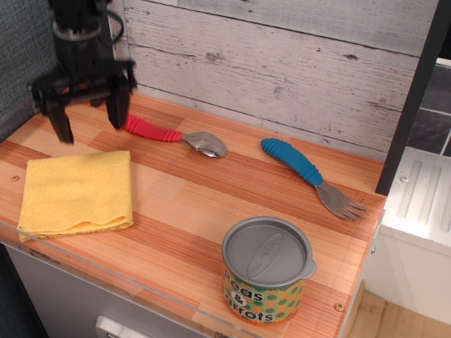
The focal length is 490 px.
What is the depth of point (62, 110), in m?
0.456
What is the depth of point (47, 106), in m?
0.453
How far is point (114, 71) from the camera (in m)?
0.466
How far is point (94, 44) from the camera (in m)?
0.435
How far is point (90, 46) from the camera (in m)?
0.434
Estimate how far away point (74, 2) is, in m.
0.401
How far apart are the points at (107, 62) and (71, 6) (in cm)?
7.6
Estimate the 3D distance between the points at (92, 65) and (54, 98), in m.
0.047
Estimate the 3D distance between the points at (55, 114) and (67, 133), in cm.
2.7
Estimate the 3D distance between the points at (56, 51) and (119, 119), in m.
0.089
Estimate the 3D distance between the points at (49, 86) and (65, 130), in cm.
4.7
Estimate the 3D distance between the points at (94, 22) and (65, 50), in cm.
3.6
